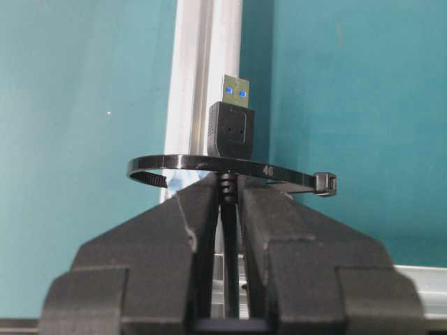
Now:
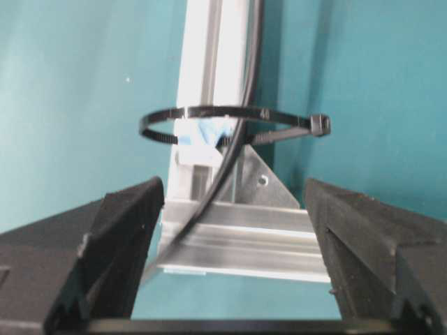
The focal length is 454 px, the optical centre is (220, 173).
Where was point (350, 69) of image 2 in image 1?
[342, 104]
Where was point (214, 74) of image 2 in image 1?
[203, 115]
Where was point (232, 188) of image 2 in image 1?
hidden
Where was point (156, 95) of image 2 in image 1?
[140, 135]
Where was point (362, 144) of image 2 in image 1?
[357, 182]
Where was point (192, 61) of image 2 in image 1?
[180, 102]
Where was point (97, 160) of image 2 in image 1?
[77, 207]
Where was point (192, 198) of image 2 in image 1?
hidden
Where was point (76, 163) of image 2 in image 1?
[54, 212]
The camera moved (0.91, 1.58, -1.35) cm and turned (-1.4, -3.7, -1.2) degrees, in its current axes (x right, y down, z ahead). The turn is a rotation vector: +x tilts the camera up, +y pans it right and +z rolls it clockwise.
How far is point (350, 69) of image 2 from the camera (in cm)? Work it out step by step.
Match in image 1: (342, 104)
Lens distortion: small
Without the rotation = (342, 104) rotated by (1.4, 3.7, 1.2) degrees = (376, 94)
Shift in x = 376 - 350 = 26 px
Pixels from centre = 376 - 220 = 156 px
Depth = (focal length * move right - pixels from centre * move ahead) / shift = (454 * 0.91 - 156 * (-1.35)) / 26 = (413.14 - (-210.6)) / 26 = 623.74 / 26 = 24.0 cm
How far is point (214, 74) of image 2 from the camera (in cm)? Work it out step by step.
Match in image 1: (203, 115)
Lens distortion: small
Without the rotation = (203, 115) rotated by (1.4, 3.7, 1.2) degrees = (234, 104)
Shift in y = 104 - 74 = 30 px
Pixels from centre = 104 - 173 = -69 px
Depth = (focal length * move down - pixels from centre * move ahead) / shift = (454 * 1.58 - (-69) * (-1.35)) / 30 = (717.32 - 93.15) / 30 = 624.17 / 30 = 20.8 cm
